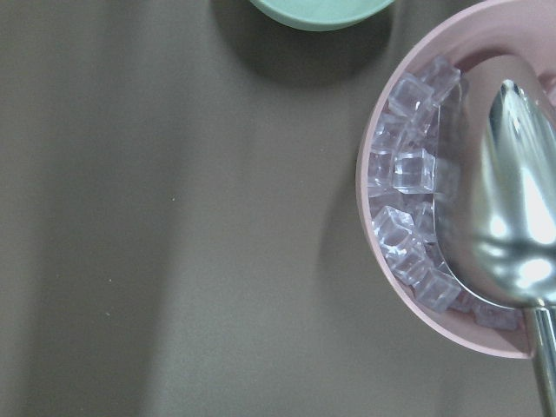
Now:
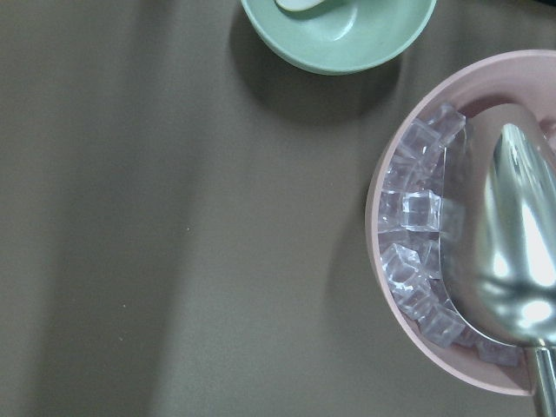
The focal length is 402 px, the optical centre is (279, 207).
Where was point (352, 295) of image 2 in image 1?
[345, 264]
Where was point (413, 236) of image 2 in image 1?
[406, 199]
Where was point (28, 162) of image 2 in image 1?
[4, 134]
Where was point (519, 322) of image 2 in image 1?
[517, 283]
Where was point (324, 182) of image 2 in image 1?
[314, 147]
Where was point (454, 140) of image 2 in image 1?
[449, 97]
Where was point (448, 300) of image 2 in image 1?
[444, 263]
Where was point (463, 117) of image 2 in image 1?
[458, 71]
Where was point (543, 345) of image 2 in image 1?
[542, 305]
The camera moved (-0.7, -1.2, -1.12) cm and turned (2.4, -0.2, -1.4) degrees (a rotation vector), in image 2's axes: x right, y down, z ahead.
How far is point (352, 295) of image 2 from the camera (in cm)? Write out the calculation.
In image 1: (345, 264)
Lens distortion: small
Corrected for the turn = (345, 264) rotated by (-2.4, 0.2, 1.4) degrees = (345, 283)
Disparity in y = 283 - 295 = -12 px
Pixels from centre = 283 - 207 = 76 px
Depth = (focal length · move down - pixels from centre · move ahead) / disparity = (402 · (-1.2) - 76 · (-1.12)) / (-12) = (-482.4 - (-85.12)) / (-12) = -397.28 / (-12) = 33.1 cm
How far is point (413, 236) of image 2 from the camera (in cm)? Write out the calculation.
In image 1: (406, 199)
Lens distortion: small
Corrected for the turn = (406, 199) rotated by (-2.4, 0.2, 1.4) degrees = (408, 219)
Disparity in y = 219 - 236 = -17 px
Pixels from centre = 219 - 207 = 12 px
Depth = (focal length · move down - pixels from centre · move ahead) / disparity = (402 · (-1.2) - 12 · (-1.12)) / (-17) = (-482.4 - (-13.44)) / (-17) = -468.96 / (-17) = 27.6 cm
